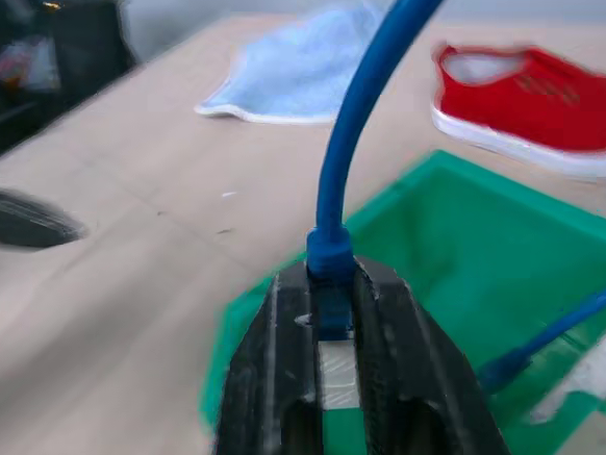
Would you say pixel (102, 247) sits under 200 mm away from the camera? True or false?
False
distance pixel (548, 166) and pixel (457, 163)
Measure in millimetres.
About 94 mm.
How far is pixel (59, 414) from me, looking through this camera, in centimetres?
It's 26 cm away.
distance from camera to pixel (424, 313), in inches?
I'd estimate 3 in.
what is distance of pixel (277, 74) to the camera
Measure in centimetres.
Looks like 48 cm.
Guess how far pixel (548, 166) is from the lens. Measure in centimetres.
Around 30 cm.
